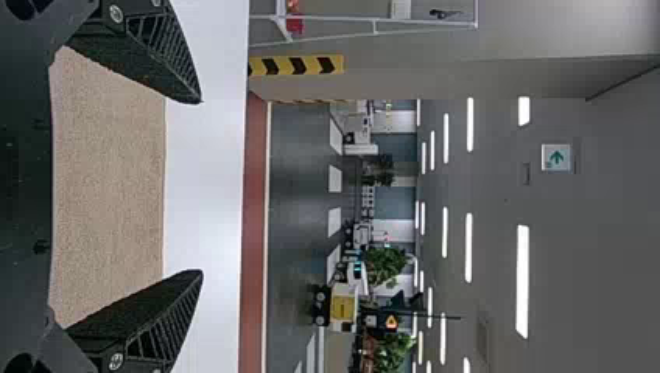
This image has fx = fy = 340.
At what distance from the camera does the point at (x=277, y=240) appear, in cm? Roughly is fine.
358 cm.
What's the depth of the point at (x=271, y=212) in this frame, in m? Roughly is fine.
Looks like 3.37 m.
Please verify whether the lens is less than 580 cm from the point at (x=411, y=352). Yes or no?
no
